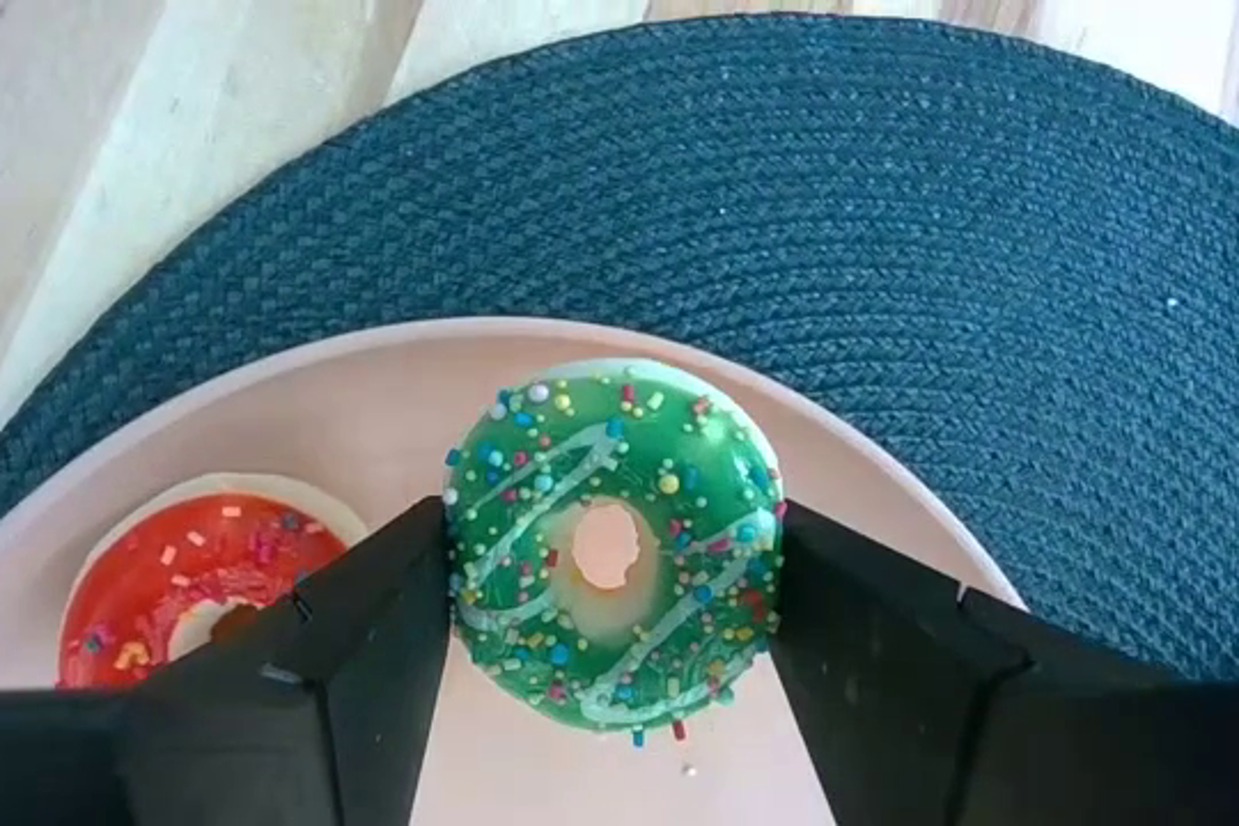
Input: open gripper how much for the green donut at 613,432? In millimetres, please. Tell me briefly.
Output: The green donut at 613,432: about 41 mm.
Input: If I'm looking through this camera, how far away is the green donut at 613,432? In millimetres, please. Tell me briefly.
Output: Depth: 92 mm.
